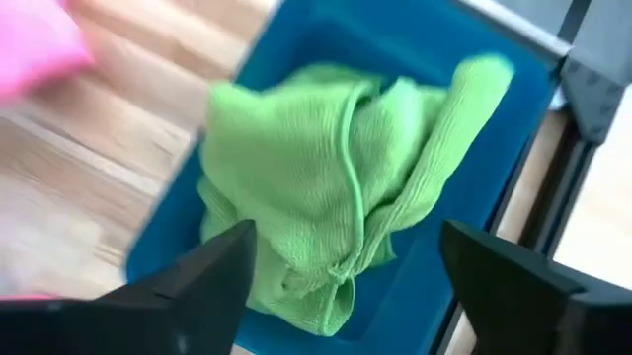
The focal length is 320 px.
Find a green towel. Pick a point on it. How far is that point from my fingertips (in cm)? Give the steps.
Where the fingertips would meet: pixel (352, 232), depth ≈ 10.9 cm
Green towel: pixel (326, 187), depth ≈ 15.8 cm
Forward = object depth - fingertip depth = 15.8 - 10.9 = 4.9 cm
Right of the fingertips ≈ -0.8 cm
Down from the fingertips ≈ -1.4 cm
Total distance = √(forward² + right² + down²) = √(4.9² + (-0.8)² + (-1.4)²) = 5.2 cm
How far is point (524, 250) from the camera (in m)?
0.081
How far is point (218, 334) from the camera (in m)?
0.077
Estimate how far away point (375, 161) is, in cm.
15.6
